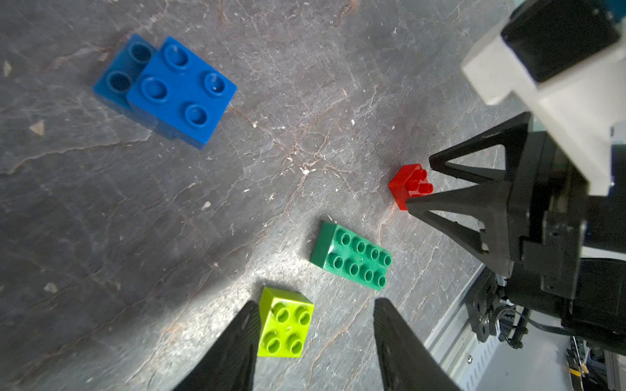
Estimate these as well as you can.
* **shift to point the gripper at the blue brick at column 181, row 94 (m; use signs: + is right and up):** (-0.06, +0.08)
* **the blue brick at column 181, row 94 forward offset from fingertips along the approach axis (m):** 0.04
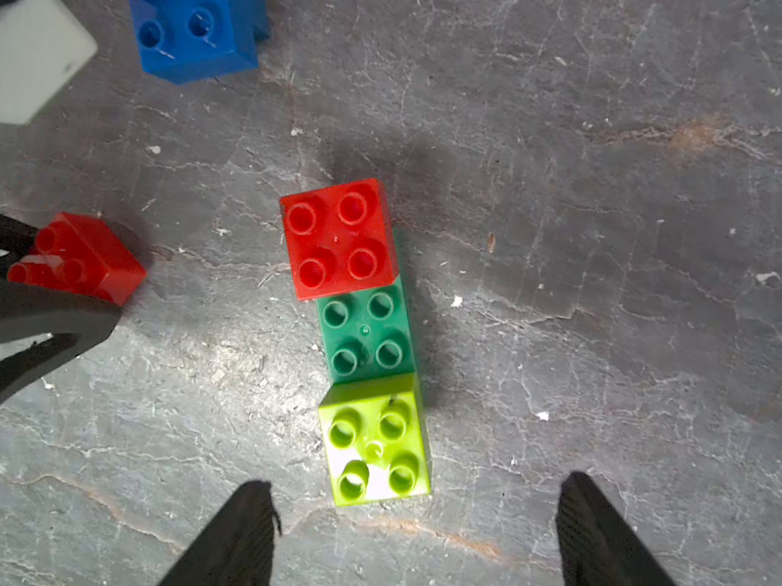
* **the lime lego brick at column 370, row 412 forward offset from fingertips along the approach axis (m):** 0.05
